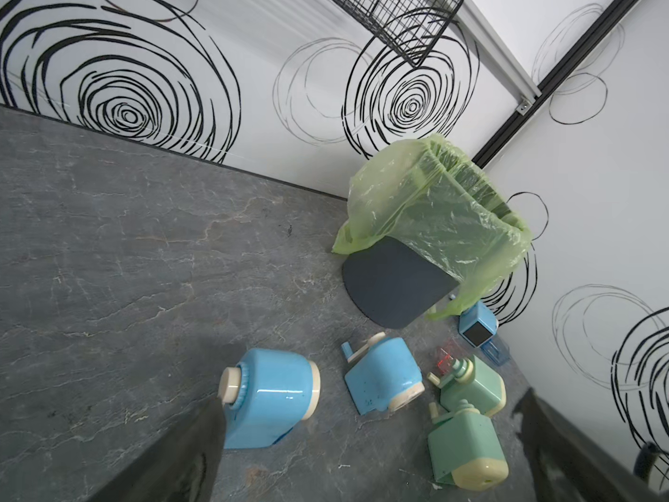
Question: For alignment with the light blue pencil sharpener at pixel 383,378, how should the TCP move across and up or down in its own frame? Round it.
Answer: The gripper should go 2 centimetres to the right and 22 centimetres down.

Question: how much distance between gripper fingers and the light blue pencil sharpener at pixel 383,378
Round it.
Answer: Looks like 29 centimetres.

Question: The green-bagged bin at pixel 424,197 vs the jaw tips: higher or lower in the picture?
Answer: The green-bagged bin at pixel 424,197 is higher in the picture.

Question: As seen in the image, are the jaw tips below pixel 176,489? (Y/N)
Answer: N.

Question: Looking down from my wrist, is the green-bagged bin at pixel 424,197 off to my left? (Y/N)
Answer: N.

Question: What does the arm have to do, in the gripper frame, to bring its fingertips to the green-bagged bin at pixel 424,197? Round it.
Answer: Using the gripper's own axes, the move from the fingertips to the green-bagged bin at pixel 424,197 is 7 centimetres to the right, 6 centimetres down and 32 centimetres forward.

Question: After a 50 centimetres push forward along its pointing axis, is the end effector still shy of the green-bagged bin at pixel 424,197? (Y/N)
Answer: N.

